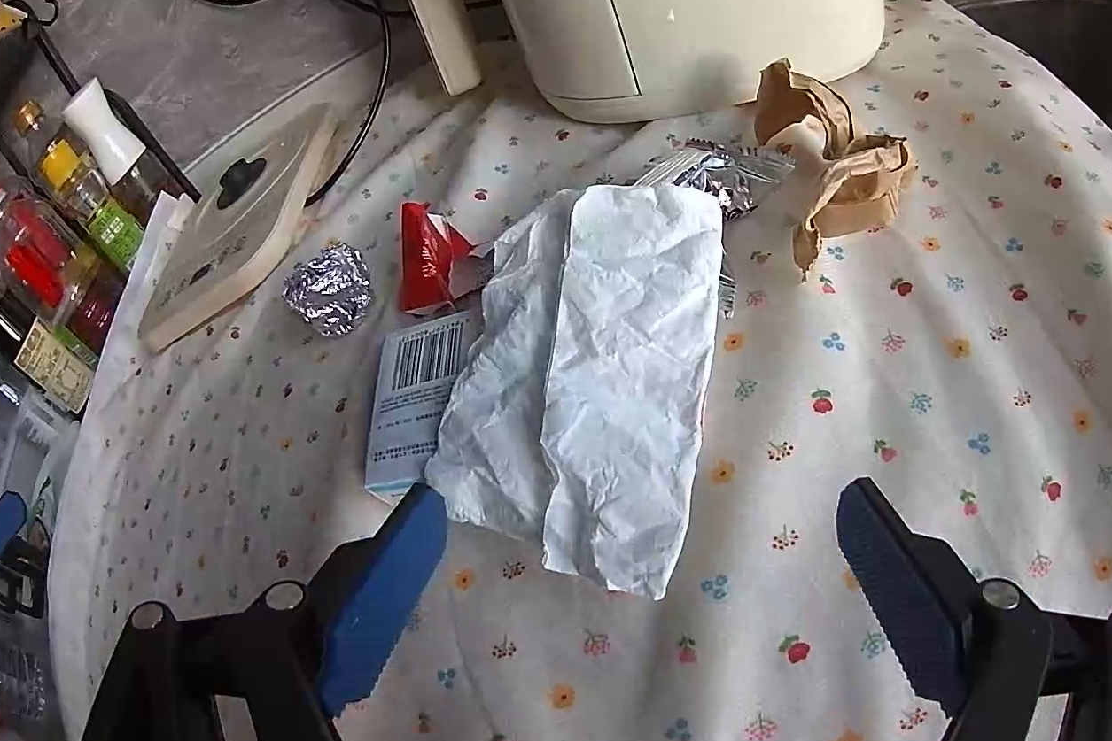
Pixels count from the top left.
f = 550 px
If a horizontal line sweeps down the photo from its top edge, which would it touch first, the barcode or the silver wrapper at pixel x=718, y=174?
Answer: The silver wrapper
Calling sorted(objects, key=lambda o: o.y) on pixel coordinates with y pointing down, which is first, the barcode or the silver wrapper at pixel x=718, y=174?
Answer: The silver wrapper
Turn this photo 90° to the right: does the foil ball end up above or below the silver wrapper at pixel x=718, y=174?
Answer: Above
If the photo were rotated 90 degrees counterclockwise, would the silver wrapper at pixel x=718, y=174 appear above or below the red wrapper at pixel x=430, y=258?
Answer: Above
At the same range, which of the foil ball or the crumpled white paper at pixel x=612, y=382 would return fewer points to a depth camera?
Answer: The foil ball
